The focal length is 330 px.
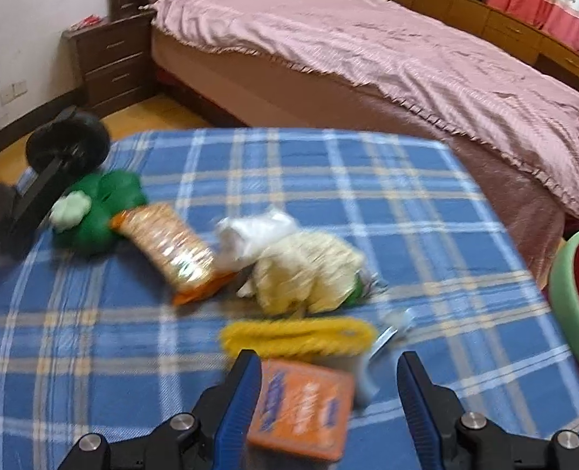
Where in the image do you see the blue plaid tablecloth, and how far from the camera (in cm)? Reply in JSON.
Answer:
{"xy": [68, 348], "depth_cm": 19.1}

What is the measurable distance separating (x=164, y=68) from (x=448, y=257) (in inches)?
64.89

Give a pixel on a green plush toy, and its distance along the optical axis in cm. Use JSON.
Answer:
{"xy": [100, 208], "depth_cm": 24.7}

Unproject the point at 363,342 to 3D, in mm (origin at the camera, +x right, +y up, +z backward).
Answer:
(40, -59, -172)

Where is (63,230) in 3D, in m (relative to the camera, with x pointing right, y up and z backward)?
(-0.187, 0.009, -0.228)

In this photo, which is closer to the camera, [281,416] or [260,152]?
[281,416]

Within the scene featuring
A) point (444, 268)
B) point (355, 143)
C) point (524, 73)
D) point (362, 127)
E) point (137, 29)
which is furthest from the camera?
point (137, 29)

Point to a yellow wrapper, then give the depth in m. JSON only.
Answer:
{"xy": [294, 337], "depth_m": 0.163}

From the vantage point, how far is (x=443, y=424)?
67 millimetres

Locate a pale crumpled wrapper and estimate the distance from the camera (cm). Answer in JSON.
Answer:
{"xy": [305, 267], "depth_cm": 19.4}

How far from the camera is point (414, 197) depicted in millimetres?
321

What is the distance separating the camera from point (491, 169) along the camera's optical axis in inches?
24.83

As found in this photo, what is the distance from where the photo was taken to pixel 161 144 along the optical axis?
35.6cm

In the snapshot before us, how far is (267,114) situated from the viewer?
1.079 m

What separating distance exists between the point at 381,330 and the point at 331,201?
0.445 feet

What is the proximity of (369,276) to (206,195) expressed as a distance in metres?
0.166

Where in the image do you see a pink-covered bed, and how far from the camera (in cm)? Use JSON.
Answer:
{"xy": [365, 56], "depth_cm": 84.6}

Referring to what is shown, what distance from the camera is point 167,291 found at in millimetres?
230

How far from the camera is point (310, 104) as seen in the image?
0.923 m

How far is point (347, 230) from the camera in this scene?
0.282 m

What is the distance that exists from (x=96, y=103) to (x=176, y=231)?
167.7 centimetres

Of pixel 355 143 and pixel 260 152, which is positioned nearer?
pixel 260 152

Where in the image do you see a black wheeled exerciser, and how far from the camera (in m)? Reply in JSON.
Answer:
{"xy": [68, 137], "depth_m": 0.275}
